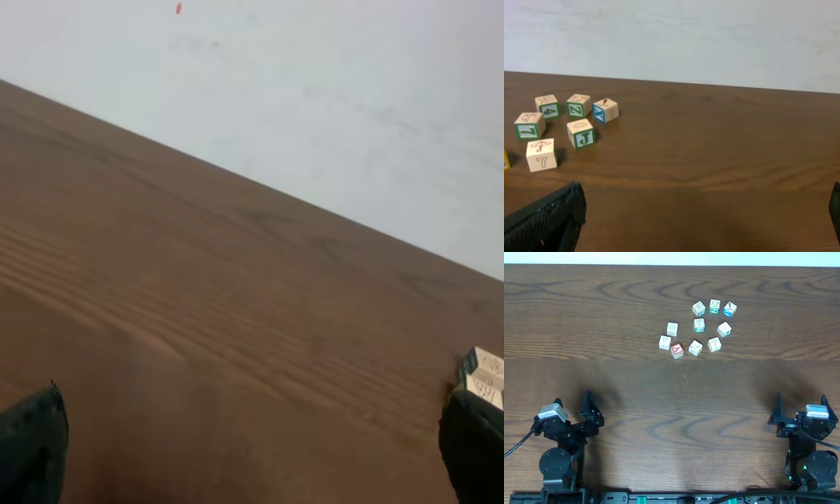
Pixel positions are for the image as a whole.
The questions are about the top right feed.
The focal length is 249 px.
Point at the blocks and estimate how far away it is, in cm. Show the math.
Pixel: (582, 133)
Edges: (578, 120), (584, 146)
Apparent size = √((584 − 578)² + (146 − 120)²) = 27 px
Actual size ≈ 4.0 cm
Depth = focal length × actual size / apparent size = 249 × 4.0 / 27 = 36.9 cm
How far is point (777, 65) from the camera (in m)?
0.63
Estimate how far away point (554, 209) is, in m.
0.08
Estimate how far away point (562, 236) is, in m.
0.08
